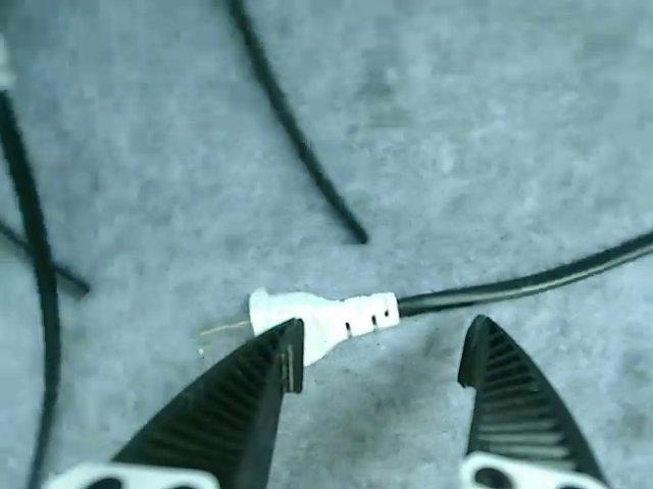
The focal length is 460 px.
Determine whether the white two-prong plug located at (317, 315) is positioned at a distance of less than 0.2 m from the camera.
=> Yes.
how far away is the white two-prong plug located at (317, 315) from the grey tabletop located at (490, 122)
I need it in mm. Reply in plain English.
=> The 3D distance between the grey tabletop located at (490, 122) and the white two-prong plug located at (317, 315) comes to 70 mm.
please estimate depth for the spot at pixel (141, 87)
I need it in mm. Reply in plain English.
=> Along the camera's viewing axis, the spot at pixel (141, 87) is 113 mm out.
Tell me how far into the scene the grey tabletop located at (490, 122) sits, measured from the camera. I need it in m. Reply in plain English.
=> In camera coordinates, the grey tabletop located at (490, 122) has a depth of 0.117 m.
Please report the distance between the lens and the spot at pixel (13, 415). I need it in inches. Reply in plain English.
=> The spot at pixel (13, 415) is at a depth of 5.5 in.
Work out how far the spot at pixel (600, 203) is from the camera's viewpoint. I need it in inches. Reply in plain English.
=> The camera sees the spot at pixel (600, 203) at a depth of 4.9 in.
